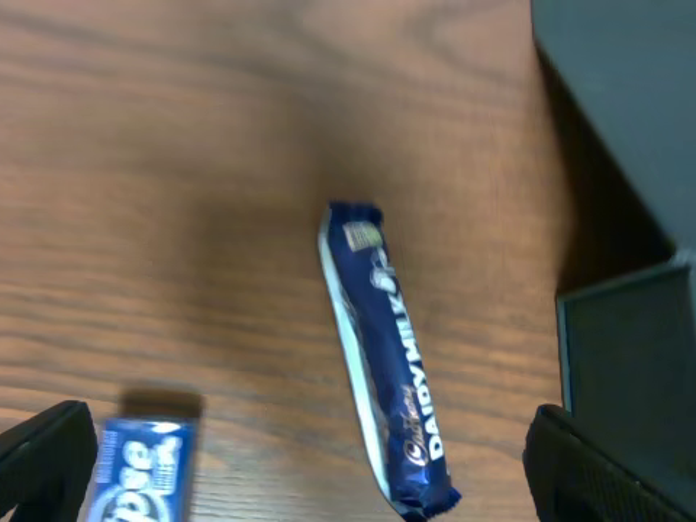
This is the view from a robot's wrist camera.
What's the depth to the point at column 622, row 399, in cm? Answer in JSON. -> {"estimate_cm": 20.2}
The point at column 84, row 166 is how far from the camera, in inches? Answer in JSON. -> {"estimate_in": 9.4}
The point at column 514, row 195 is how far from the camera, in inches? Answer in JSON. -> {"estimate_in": 10.6}
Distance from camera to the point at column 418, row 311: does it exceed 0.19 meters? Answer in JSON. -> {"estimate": true}
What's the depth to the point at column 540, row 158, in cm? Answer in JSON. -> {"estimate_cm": 27.8}
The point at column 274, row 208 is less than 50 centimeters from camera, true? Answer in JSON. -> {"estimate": true}
